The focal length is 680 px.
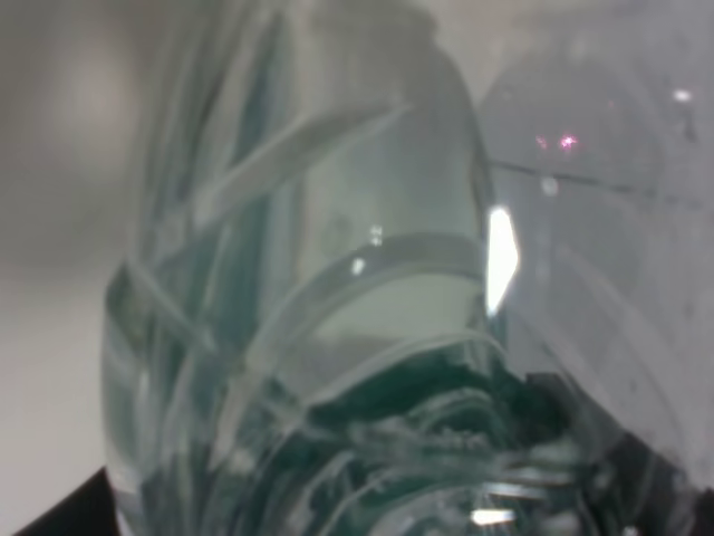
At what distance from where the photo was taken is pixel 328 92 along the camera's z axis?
10.08 inches

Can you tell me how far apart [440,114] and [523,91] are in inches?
1.69

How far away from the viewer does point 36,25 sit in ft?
0.568

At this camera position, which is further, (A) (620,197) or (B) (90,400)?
(A) (620,197)

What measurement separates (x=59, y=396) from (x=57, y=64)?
0.297ft

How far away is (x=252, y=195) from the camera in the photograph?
237 mm

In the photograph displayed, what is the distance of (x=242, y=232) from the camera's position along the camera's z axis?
9.13 inches

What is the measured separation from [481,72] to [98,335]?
185mm

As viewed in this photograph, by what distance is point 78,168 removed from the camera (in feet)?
0.626

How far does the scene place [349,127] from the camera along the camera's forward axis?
0.263 m

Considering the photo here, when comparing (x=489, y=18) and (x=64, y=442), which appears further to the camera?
(x=489, y=18)

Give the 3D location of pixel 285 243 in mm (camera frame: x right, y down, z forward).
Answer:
(-26, -9, 239)

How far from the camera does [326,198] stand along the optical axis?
0.253m

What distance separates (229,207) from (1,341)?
0.273ft

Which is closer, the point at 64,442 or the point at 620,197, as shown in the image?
the point at 64,442

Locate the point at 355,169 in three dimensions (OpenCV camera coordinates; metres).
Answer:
(-0.002, -0.038, 0.261)

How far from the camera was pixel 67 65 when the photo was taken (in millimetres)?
182

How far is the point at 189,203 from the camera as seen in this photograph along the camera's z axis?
0.223 meters

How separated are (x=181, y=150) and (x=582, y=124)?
17.7 cm

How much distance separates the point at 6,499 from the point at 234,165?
0.121 m

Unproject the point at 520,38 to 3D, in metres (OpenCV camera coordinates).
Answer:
(0.069, -0.098, 0.292)
